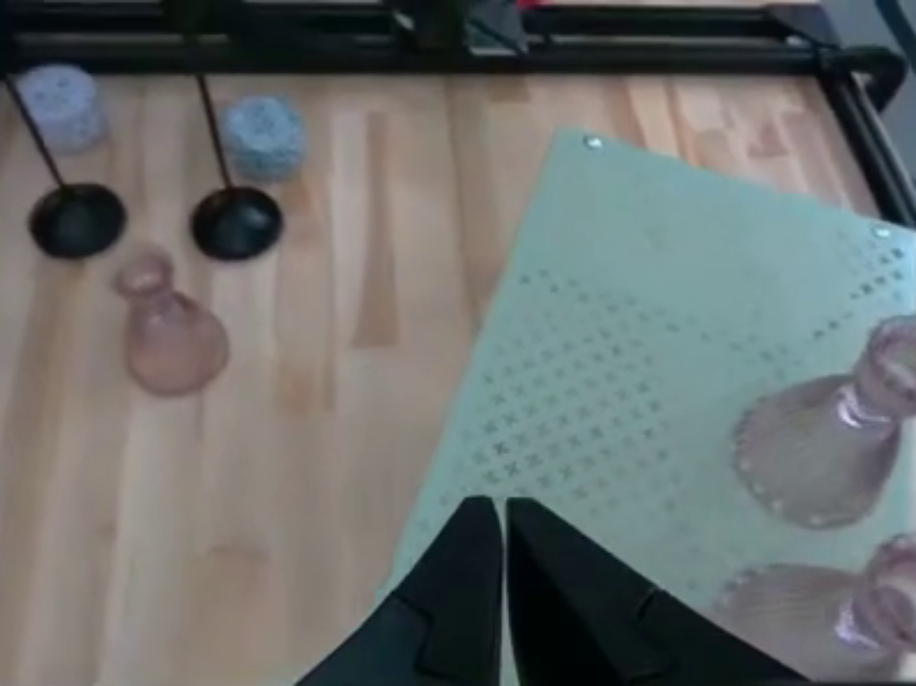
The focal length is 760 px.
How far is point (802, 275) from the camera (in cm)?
40.4
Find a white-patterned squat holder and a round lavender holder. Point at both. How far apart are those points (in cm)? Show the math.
White-patterned squat holder: pixel (58, 88), depth ≈ 56.2 cm
Round lavender holder: pixel (261, 127), depth ≈ 55.9 cm
Gap in the image plane ≈ 15.7 cm
Depth gap = 56.2 − 55.9 = 0.3 cm
Total distance = √(gap in the image plane² + depth gap²) = √(15.7² + 0.3²) = 15.7 cm
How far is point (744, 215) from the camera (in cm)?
42.2
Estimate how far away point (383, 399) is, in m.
0.51
